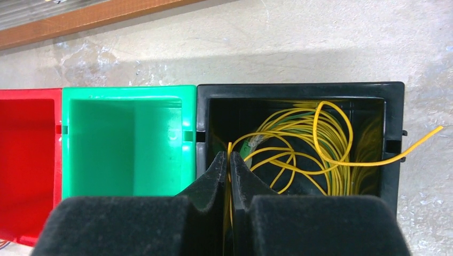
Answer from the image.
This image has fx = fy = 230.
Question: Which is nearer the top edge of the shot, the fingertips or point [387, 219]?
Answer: the fingertips

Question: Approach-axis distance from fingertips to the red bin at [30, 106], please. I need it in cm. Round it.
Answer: 7 centimetres

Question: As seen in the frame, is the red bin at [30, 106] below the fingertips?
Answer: no

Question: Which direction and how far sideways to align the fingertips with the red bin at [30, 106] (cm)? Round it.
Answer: left 19 centimetres

